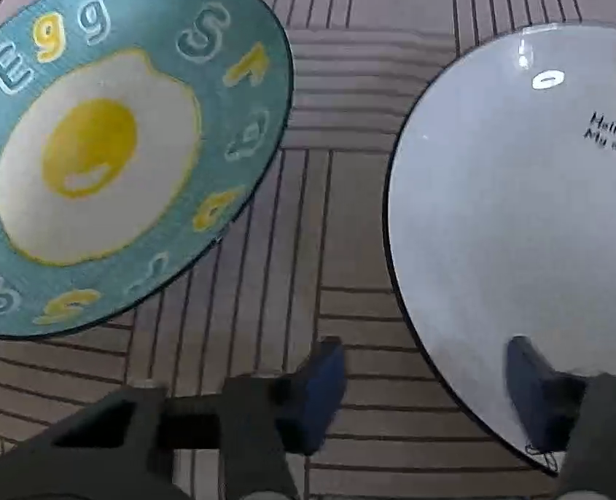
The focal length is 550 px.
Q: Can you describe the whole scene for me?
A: Two plates sit on a light surface patterned with dark lines running in different directions. The one on the left is teal with a fried egg picture and letters around it, and the one on the right is white with a dark rim and some small dark writing. Dark gripper fingers reach in from the bottom of the view.
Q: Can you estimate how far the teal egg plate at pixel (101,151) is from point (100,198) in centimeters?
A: 2.6 cm
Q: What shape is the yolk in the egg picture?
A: Round, roughly a circle.
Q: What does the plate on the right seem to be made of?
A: It seems to be made of glazed ceramic or a similar glossy material.
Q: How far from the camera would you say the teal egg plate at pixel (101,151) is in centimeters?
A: 24.8 cm
